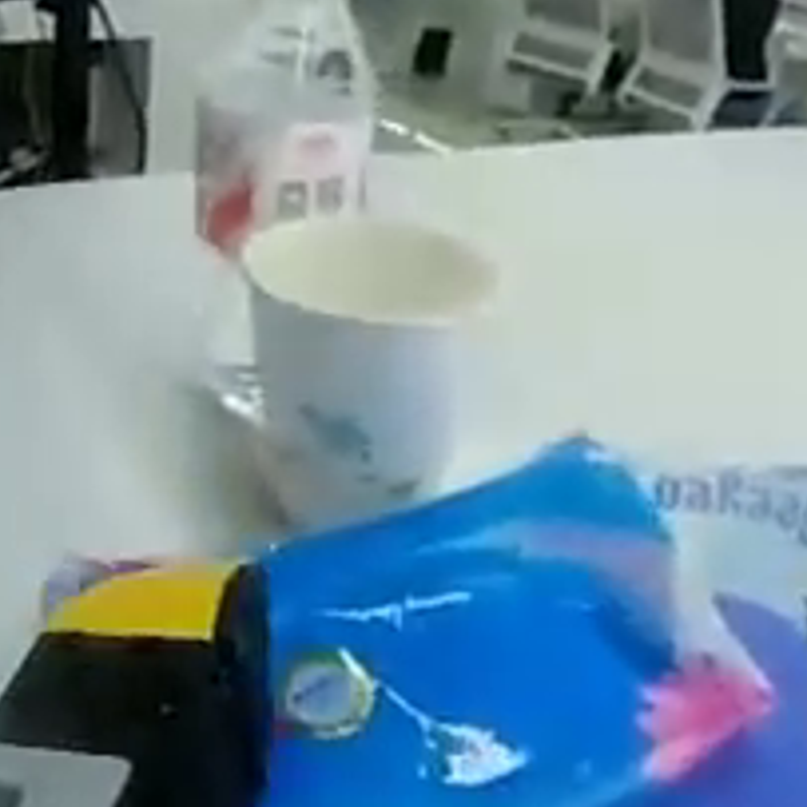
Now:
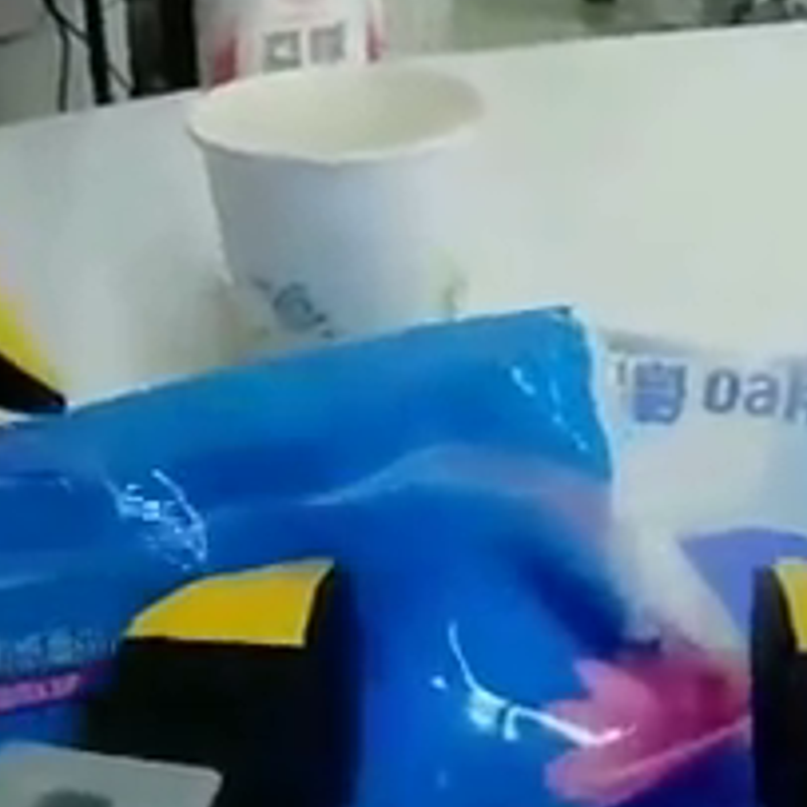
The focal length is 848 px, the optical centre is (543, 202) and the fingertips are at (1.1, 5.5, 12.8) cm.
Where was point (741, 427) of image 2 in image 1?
[683, 519]
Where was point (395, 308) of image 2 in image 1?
[436, 440]
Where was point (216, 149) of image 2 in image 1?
[268, 298]
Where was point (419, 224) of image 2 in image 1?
[452, 374]
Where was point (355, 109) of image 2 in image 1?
[389, 270]
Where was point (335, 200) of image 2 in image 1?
[390, 355]
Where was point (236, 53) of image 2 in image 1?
[252, 197]
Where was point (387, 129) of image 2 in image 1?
[425, 293]
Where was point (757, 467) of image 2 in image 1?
[697, 547]
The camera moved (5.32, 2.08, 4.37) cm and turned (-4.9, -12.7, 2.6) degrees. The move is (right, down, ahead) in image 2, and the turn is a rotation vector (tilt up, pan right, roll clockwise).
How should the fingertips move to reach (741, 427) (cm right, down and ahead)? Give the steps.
In image 1: (683, 519)
Lens distortion: large, but it mostly cancels out here
Corrected for the turn = (683, 519) rotated by (4.9, 12.7, -2.6) degrees = (893, 445)
Shift in x = 893 − 741 = 152 px
Pixels from centre = 893 − 543 = 350 px
Depth = (focal length × move right − pixels from centre × move ahead) ÷ shift = (848 × 5.32 − 350 × 4.37) ÷ 152 = (4511.36 − 1529.5) ÷ 152 = 2981.86 ÷ 152 = 19.6 cm
Right of the camera ≈ 4.8 cm
Down from the camera ≈ 5.5 cm
Offset = (right, down, depth) − fingertips = (4.8, 5.5, 19.6) − (1.1, 5.5, 12.8) = (3.7, 0.0, 6.8) cm
Would the fingertips close on that exact spot? no
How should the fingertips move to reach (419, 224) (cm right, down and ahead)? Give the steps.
In image 1: (452, 374)
Lens distortion: small
Corrected for the turn = (452, 374) rotated by (4.9, 12.7, -2.6) degrees = (647, 299)
Shift in x = 647 − 419 = 228 px
Pixels from centre = 647 − 543 = 104 px
Depth = (focal length × move right − pixels from centre × move ahead) ÷ shift = (848 × 5.32 − 104 × 4.37) ÷ 228 = (4511.36 − 454.48) ÷ 228 = 4056.88 ÷ 228 = 17.8 cm
Right of the camera = (x − centre x) × depth ÷ focal length = (419 − 543) × 17.8 ÷ 848 = -2.6 cm
Down from the camera = (y − centre y) × depth ÷ focal length = (224 − 202) × 17.8 ÷ 848 = 0.5 cm
Offset = (right, down, depth) − fingertips = (-2.6, 0.5, 17.8) − (1.1, 5.5, 12.8) = (-3.7, -5.0, 5.0) cm
Would the fingertips close on that exact spot? no
